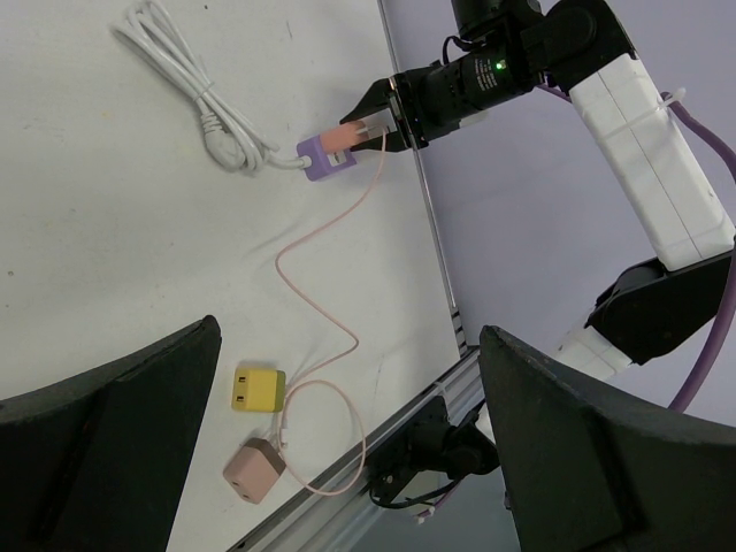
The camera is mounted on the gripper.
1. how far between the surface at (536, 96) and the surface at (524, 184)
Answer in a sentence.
The straight-line distance between the surface at (536, 96) and the surface at (524, 184) is 140 millimeters.
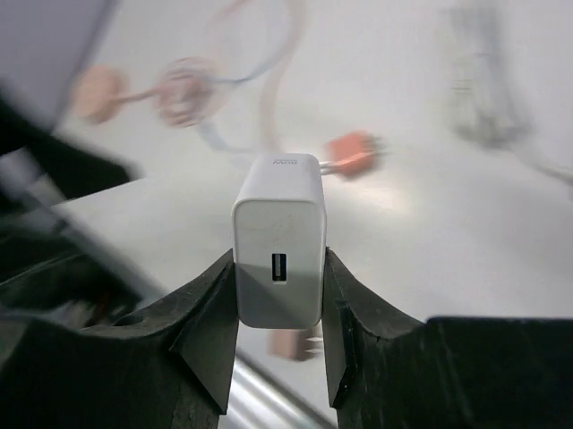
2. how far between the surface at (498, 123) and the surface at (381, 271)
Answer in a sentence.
The straight-line distance between the surface at (498, 123) and the surface at (381, 271) is 201 millimeters.
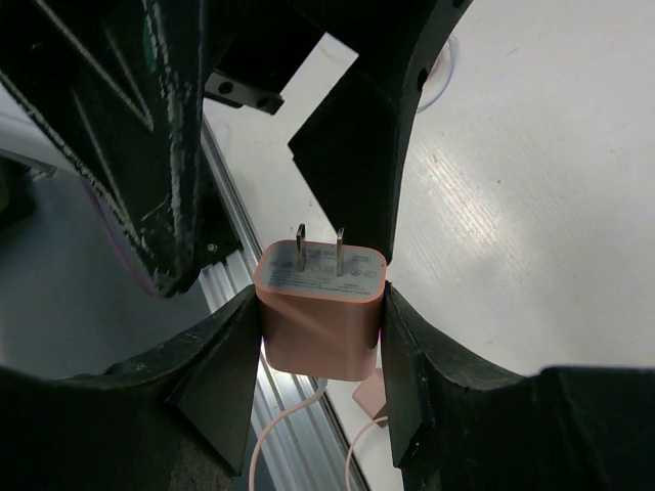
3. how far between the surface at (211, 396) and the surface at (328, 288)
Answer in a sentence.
The straight-line distance between the surface at (211, 396) and the surface at (328, 288) is 48 millimeters.
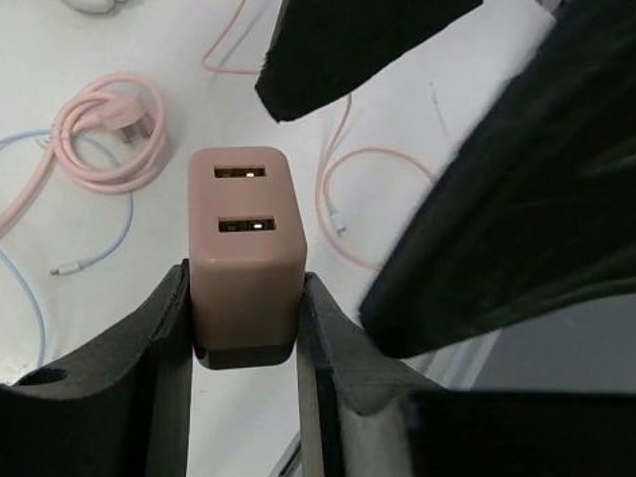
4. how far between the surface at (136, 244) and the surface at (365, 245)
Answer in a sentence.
The straight-line distance between the surface at (136, 244) and the surface at (365, 245) is 195 millimeters.
